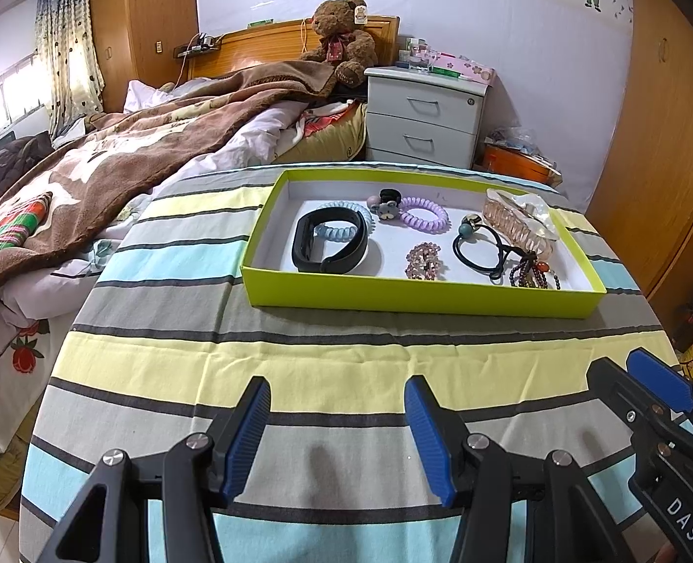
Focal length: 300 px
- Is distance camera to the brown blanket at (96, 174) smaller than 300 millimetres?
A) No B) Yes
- A
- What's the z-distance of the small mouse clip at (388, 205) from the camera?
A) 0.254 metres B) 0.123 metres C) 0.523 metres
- A
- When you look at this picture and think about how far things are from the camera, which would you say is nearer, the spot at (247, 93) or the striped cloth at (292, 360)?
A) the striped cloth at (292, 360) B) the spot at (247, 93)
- A
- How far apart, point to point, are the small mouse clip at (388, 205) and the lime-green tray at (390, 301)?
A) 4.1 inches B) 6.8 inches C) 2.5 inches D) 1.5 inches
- A
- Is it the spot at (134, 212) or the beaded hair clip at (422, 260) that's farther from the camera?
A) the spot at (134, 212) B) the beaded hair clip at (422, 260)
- A
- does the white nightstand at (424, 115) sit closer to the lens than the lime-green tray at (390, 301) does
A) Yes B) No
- B
